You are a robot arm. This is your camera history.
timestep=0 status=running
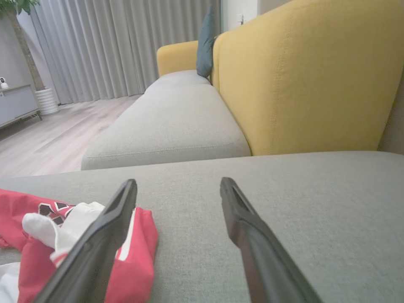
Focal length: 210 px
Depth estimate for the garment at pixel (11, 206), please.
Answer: 10.4 inches
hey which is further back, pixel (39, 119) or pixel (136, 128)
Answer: pixel (39, 119)
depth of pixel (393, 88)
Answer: 20.6 inches
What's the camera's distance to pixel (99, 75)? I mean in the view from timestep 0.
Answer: 139.1 inches
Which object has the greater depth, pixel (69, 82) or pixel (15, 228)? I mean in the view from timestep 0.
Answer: pixel (69, 82)
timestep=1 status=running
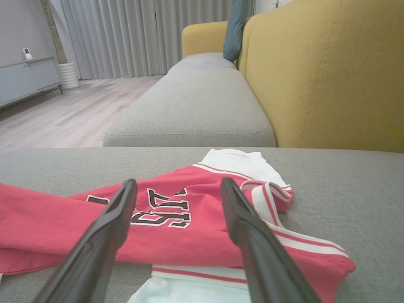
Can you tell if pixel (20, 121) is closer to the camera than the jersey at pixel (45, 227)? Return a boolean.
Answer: false
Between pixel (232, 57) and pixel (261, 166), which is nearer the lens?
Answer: pixel (261, 166)
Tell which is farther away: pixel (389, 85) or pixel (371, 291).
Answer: pixel (389, 85)
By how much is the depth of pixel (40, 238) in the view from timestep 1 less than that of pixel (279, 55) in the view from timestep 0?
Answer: 11.9 inches
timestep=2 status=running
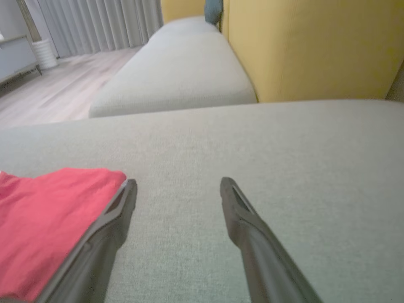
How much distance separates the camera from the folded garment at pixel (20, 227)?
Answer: 7.8 inches
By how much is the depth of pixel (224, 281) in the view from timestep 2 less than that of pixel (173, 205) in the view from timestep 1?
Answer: 2.9 inches
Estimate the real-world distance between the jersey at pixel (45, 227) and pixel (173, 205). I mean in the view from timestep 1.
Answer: 6.2 inches
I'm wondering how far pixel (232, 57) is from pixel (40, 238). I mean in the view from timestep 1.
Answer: 74.3 inches
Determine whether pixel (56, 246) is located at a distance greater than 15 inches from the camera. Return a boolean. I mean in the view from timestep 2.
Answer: false
